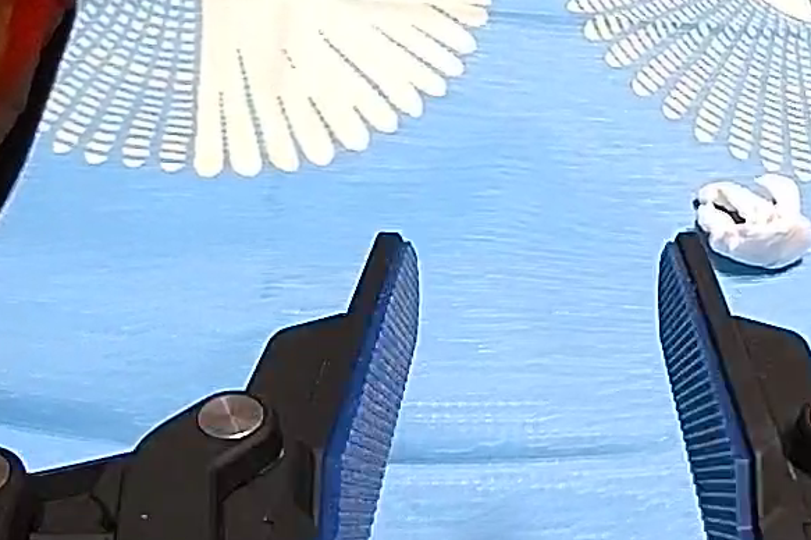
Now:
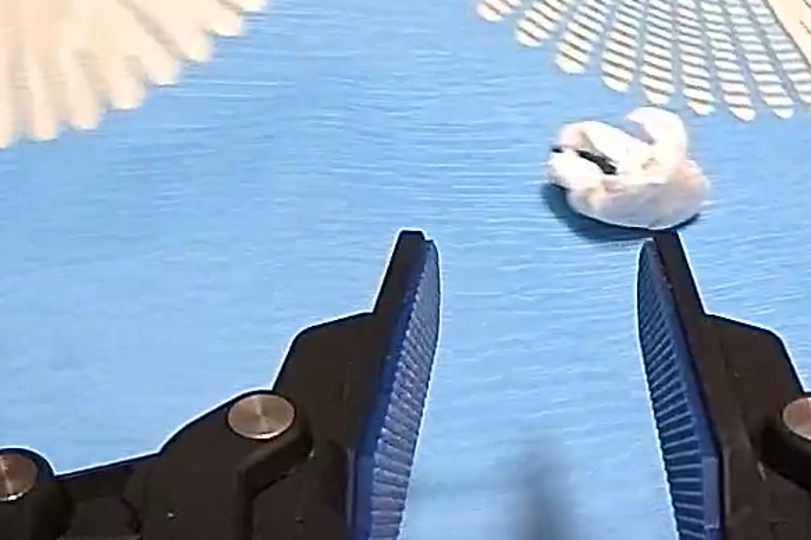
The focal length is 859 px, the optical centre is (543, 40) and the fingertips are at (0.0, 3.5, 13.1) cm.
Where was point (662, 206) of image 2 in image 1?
[781, 250]
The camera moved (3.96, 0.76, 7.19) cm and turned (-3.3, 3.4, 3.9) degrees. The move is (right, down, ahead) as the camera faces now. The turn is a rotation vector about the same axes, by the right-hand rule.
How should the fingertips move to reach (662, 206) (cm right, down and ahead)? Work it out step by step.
Same point in image 1: (781, 250)
Lens distortion: too large to triangulate
Estimated depth ≈ 24.0 cm
Right of the camera = (x - centre x) · depth / focal length = (662 - 543) · 24.0 / 859 = 3.3 cm
Down from the camera = (y - centre y) · depth / focal length = (206 - 40) · 24.0 / 859 = 4.6 cm
From the fingertips = (right, down, depth) - fingertips = (3.3, 4.6, 24.0) - (0.0, 3.5, 13.1) = (3.3, 1.1, 10.9) cm
Between the fingers? no
